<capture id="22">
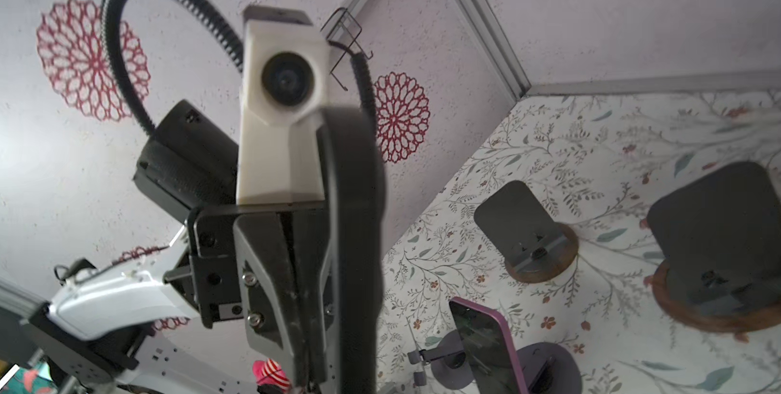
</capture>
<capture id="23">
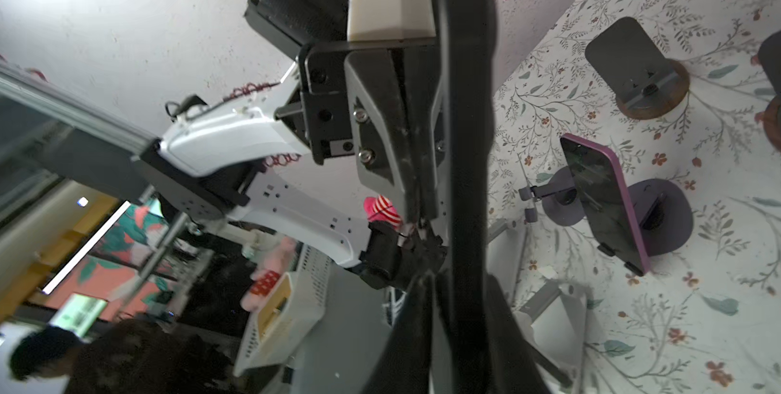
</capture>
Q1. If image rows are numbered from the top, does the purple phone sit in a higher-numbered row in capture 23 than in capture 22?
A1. no

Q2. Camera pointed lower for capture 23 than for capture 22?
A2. yes

